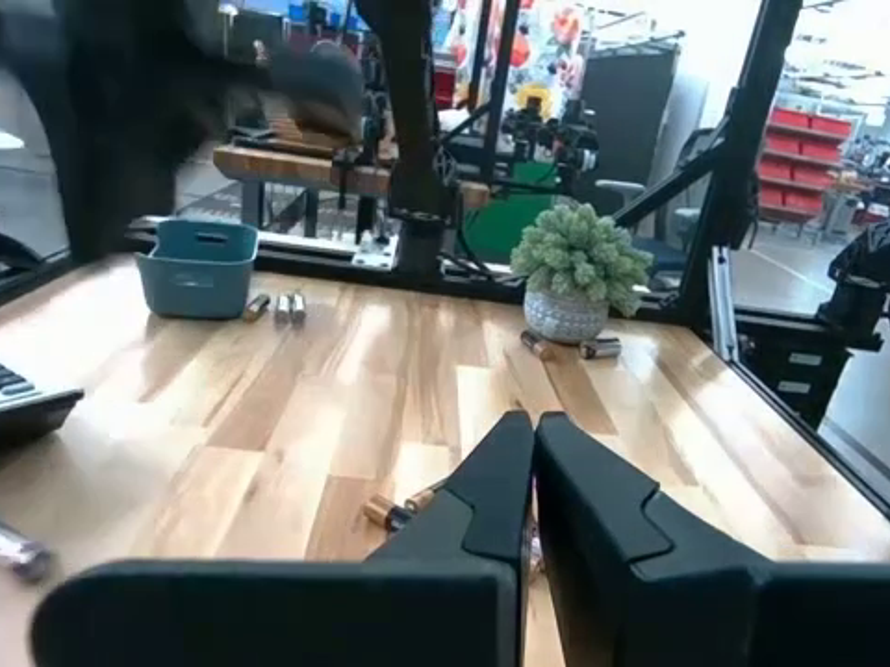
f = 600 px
the silvery battery located at (25, 556) in-plane fingertip correction (metres; positive means left and up): 0.236, -0.145
